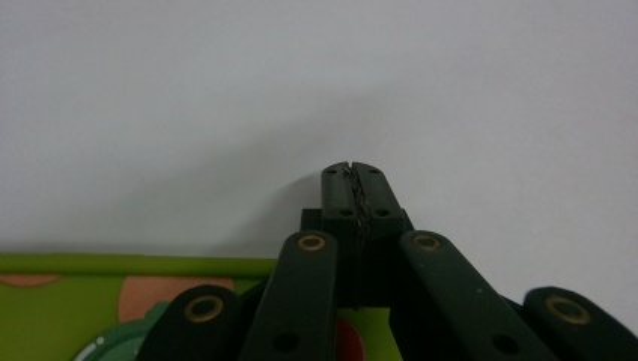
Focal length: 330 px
farther from lens, the spot at pixel (36, 77) or the spot at pixel (80, 282): the spot at pixel (36, 77)
range to the spot at pixel (223, 74): 12.6 cm
estimated 3D distance, the spot at pixel (223, 74) to the spot at pixel (36, 77): 6.7 cm
